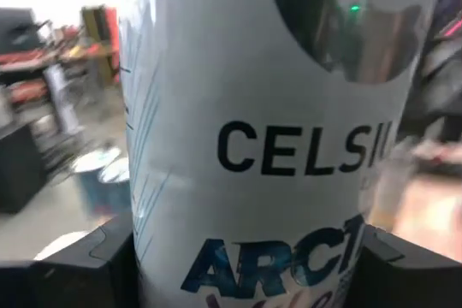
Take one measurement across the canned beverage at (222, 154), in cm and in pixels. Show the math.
True size: about 5.5 cm
Edge pixels: (129, 154), (385, 154)
Size in the image = 385 - 129 = 256 px
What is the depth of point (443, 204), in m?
0.481
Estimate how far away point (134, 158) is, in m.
0.063
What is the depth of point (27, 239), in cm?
178.3
